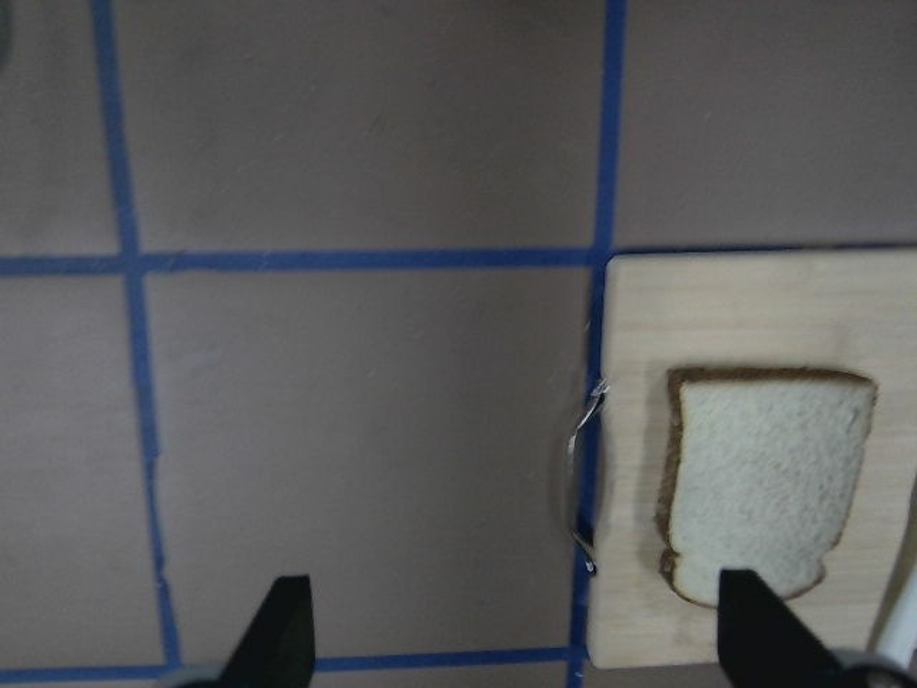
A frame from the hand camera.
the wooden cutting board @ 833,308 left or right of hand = Right
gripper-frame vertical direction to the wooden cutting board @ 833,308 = Up
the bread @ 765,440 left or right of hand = Right
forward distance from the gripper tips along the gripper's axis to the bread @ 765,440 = 0.184 m
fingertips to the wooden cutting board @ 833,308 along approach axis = 0.194 m
